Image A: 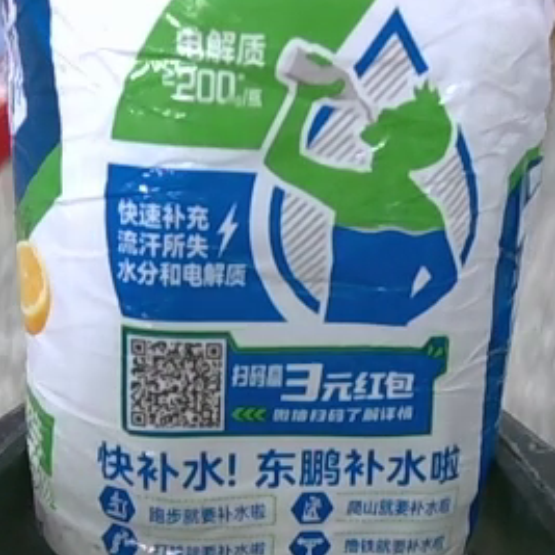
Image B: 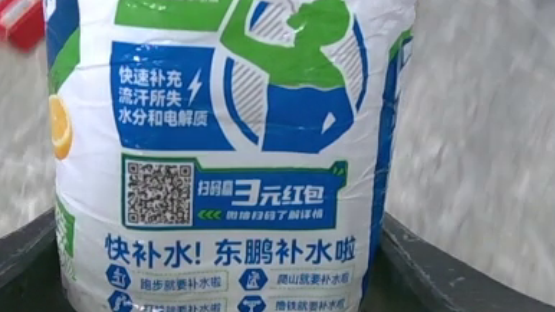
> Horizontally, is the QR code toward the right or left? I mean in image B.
Left
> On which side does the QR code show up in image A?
Left
